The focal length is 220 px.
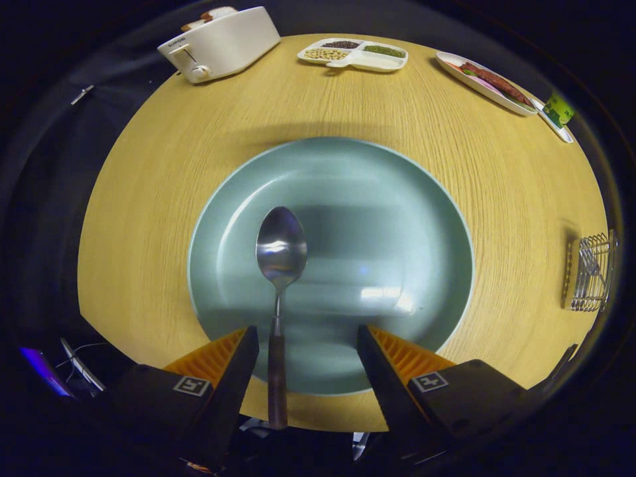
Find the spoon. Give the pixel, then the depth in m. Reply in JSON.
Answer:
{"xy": [279, 265], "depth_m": 0.151}

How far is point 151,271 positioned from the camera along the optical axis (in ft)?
0.606

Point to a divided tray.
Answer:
(353, 54)

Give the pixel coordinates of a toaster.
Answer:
(220, 43)

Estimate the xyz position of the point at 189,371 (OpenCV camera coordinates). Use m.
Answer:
(-0.060, 0.071, 0.069)

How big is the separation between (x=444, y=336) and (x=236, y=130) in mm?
295

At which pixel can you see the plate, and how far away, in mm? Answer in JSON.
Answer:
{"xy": [409, 218], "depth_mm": 151}

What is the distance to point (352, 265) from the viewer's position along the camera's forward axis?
0.153m

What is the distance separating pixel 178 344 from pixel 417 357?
21.9cm

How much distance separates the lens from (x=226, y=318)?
0.147 m

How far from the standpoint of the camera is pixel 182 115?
23.4 centimetres

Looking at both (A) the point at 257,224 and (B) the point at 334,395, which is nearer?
(B) the point at 334,395

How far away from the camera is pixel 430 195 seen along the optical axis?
0.461 ft

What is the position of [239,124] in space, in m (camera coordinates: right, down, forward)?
(-0.088, -0.153, 0.206)

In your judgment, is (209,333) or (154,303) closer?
(209,333)

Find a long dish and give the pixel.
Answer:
(488,83)

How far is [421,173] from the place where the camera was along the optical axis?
0.446 ft

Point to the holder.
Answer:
(591,271)

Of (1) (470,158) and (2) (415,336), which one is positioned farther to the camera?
(1) (470,158)

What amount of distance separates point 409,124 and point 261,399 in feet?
1.122

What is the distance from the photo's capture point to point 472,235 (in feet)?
0.495

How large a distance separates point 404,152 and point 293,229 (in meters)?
0.128

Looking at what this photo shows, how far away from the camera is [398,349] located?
0.102 m
